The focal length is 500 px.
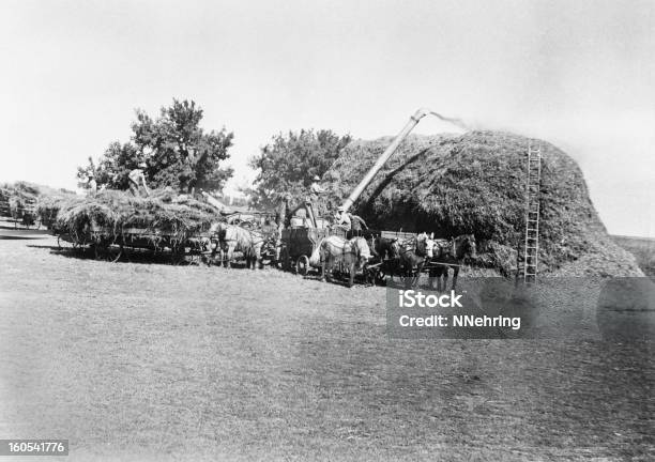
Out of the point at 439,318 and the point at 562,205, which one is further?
the point at 562,205

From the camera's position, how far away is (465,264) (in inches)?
553

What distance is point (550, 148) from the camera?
1424 centimetres

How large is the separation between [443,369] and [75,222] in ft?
43.0

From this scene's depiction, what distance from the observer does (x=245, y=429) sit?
4180mm

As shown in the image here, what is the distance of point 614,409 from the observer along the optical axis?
5.34 m

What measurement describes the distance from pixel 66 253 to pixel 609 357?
1606cm

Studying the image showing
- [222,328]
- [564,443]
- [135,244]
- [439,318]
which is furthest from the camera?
[135,244]

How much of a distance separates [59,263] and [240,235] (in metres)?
5.33

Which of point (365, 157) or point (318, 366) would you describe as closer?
point (318, 366)

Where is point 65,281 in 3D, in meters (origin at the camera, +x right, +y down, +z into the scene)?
(-5.79, 1.13, 10.97)

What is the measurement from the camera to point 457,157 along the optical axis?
15484 mm

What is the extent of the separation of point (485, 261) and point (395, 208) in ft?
16.3

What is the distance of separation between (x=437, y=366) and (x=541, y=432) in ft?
6.86

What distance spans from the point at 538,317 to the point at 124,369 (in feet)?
28.9

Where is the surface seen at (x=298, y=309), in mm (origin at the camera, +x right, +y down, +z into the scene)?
(-595, 1591, 10023)

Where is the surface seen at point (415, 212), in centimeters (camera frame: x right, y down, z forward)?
(290, -61, 1625)

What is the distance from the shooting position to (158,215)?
1525 centimetres

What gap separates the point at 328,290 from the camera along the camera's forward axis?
521 inches

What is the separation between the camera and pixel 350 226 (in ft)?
55.0

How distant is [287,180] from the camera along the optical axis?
53.3m

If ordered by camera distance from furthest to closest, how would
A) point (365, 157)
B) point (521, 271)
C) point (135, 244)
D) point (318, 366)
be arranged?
point (365, 157), point (135, 244), point (521, 271), point (318, 366)
